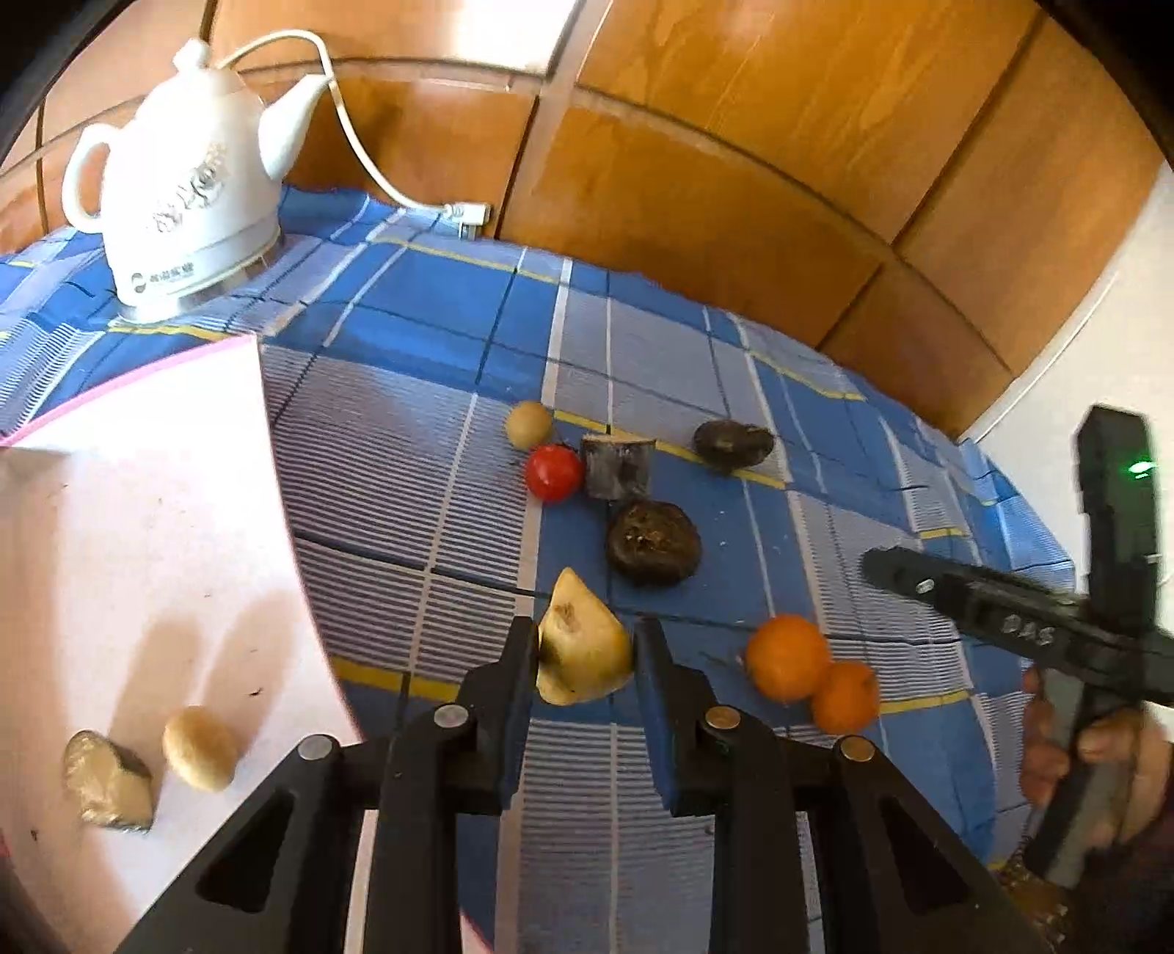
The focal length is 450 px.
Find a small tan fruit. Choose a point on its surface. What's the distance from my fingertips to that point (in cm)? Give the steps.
Where the fingertips would meet: at (582, 629), depth ≈ 13.1 cm
Small tan fruit: at (529, 424), depth ≈ 21.5 cm
Ahead = object depth - fingertip depth = 21.5 - 13.1 = 8.4 cm
Right of the fingertips ≈ -2.6 cm
Down from the fingertips ≈ -7.7 cm
Distance = √(ahead² + right² + down²) = √(8.4² + (-2.6)² + (-7.7)²) = 11.7 cm
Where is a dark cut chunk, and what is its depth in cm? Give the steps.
Location: (617, 467)
Edge pixels: (610, 502), (619, 434)
Span in the image = √((619 - 610)² + (502 - 434)²) = 69 px
True span ≈ 3.1 cm
Distance from the camera = focal length · true span / span in the image = 450 · 3.1 / 69 = 20.2 cm
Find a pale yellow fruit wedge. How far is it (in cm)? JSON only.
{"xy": [580, 643], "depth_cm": 11.0}
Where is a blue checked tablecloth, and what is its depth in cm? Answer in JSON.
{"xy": [456, 353], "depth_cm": 24.5}
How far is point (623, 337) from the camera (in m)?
0.318
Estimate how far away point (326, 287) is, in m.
0.244
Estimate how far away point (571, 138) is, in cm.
29.5
